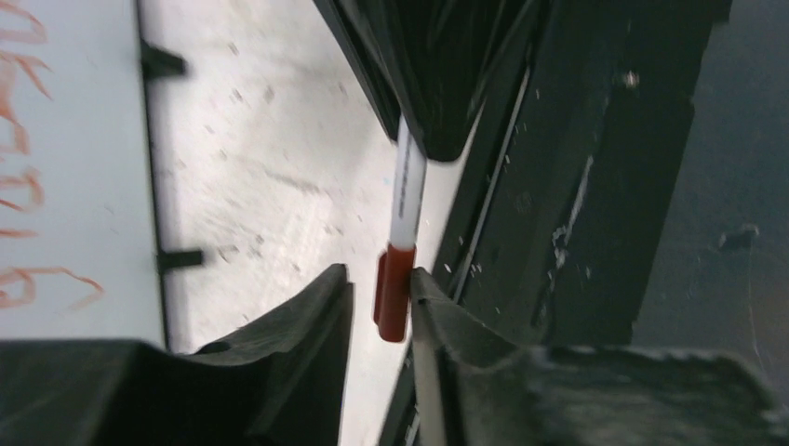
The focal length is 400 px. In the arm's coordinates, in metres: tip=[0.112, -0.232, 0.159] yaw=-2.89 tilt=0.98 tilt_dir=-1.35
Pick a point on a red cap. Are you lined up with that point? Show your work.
Red cap: pixel (395, 262)
Where the gripper would land, going straight down: (378, 273)
Error right in the image ≈ 0.006 m
Error up in the image ≈ 0.004 m
Image right, in the arm's axes = (cos(yaw), sin(yaw)) = (cos(-2.89), sin(-2.89)) = (-0.969, -0.249)
Image up, in the arm's axes = (-sin(yaw), cos(yaw)) = (0.249, -0.969)
Move = error right × image right + error up × image up = 0.006 × (-0.969, -0.249) + 0.004 × (0.249, -0.969) = (-0.005, -0.005) m
New position = tip + move = (0.112, -0.232) + (-0.005, -0.005) = (0.107, -0.237) m
Distance to move = √((-0.005)² + (-0.005)²) = 0.007 m
Lined up (within 0.02 m)? 0.007 < 0.02, so yes
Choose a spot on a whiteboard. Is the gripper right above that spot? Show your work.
Whiteboard: pixel (77, 236)
Where the gripper would land, going straight down: (378, 273)
Error right in the image ≈ -0.171 m
Error up in the image ≈ 0.017 m
Image right, in the arm's axes = (cos(yaw), sin(yaw)) = (cos(-2.89), sin(-2.89)) = (-0.969, -0.249)
Image up, in the arm's axes = (-sin(yaw), cos(yaw)) = (0.249, -0.969)
Move = error right × image right + error up × image up = -0.171 × (-0.969, -0.249) + 0.017 × (0.249, -0.969) = (0.170, 0.026) m
New position = tip + move = (0.112, -0.232) + (0.170, 0.026) = (0.282, -0.206) m
Distance to move = √(0.170² + 0.026²) = 0.172 m
Lined up (within 0.02 m)? 0.172 ≥ 0.02, so no
